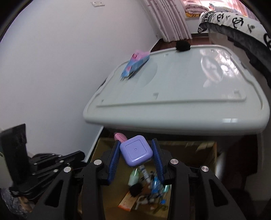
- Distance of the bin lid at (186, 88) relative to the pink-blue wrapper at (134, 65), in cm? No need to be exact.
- Estimated: 25 cm.
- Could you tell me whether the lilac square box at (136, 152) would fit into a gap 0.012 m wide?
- No.
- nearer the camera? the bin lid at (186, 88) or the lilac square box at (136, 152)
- It looks like the lilac square box is nearer.
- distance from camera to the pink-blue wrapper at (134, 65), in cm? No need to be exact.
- Approximately 40 cm.
